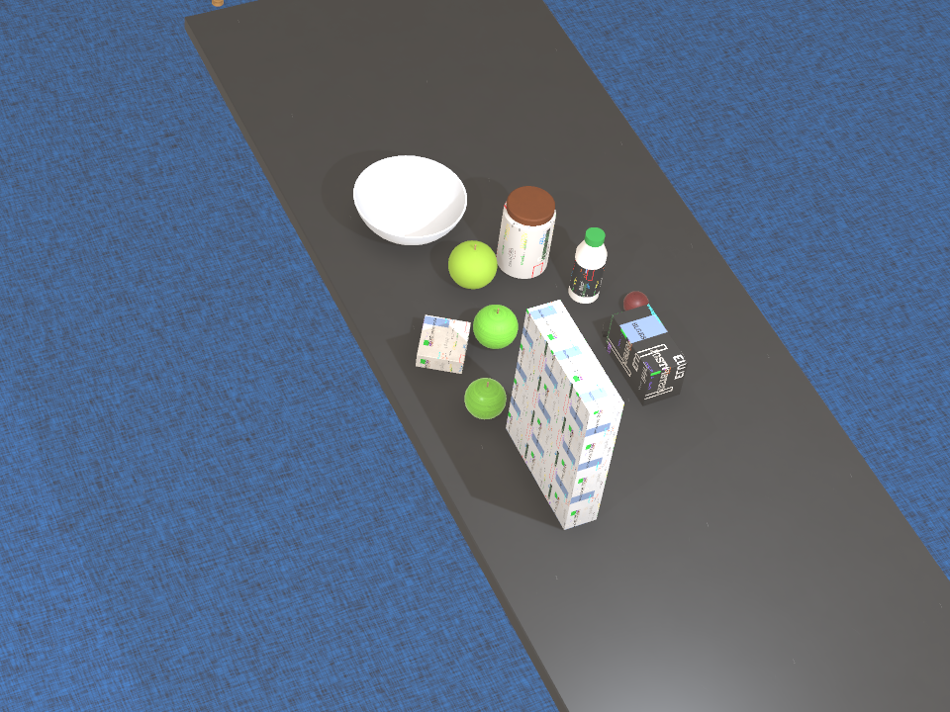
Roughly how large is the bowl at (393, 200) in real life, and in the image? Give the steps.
True span ~ 17.7 cm
Opposite edges: (354, 200), (466, 200)
Span in the image = 466 - 354 = 112 px
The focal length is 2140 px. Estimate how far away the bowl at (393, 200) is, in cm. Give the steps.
Distance = focal length * true span / span in the image = 2140 * 17.7 / 112 = 338.2 cm
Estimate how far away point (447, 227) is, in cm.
333.4
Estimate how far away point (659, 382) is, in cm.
319.1
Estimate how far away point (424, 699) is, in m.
3.89
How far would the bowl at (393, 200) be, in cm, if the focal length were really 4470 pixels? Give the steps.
Distance = focal length * true span / span in the image = 4470 * 17.7 / 112 = 706.4 cm
